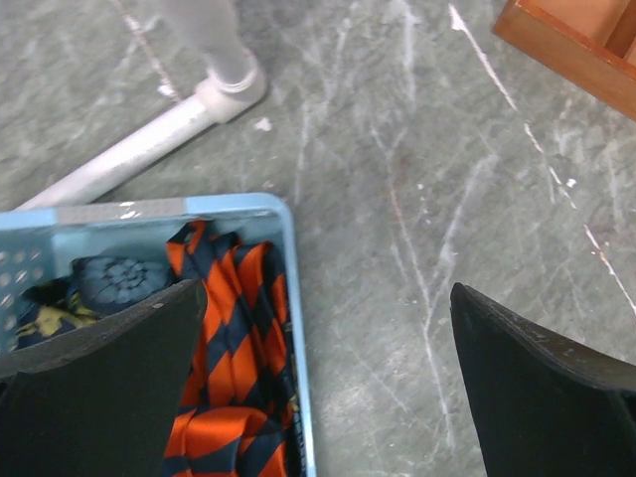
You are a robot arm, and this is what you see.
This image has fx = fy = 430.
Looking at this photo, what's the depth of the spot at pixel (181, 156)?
Estimated at 352 millimetres.
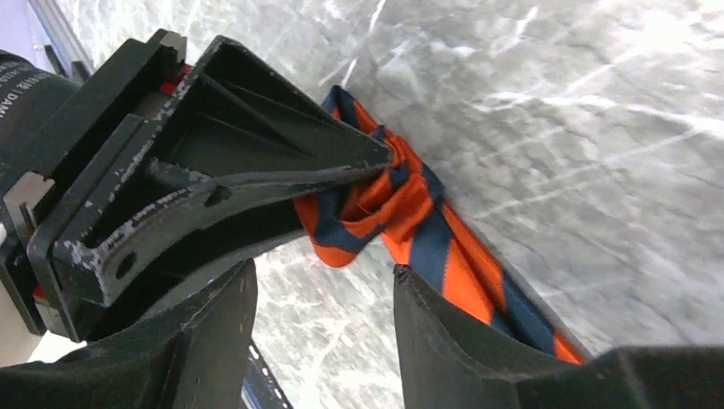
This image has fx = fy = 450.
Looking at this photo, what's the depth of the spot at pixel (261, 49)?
Estimated at 249 millimetres.
